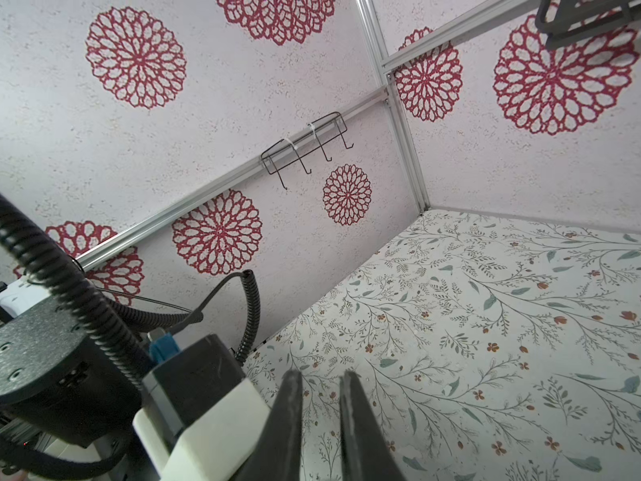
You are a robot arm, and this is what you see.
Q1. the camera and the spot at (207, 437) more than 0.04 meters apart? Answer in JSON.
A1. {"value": true}

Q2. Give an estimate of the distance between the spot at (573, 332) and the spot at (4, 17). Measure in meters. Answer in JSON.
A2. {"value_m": 1.012}

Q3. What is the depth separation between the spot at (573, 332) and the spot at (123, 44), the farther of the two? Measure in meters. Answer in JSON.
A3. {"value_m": 0.127}

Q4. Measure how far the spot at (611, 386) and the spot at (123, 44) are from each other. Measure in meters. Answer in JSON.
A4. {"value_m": 0.918}

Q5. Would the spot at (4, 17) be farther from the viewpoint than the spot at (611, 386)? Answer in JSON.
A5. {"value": true}

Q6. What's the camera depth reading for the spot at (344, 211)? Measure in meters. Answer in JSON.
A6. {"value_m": 0.807}

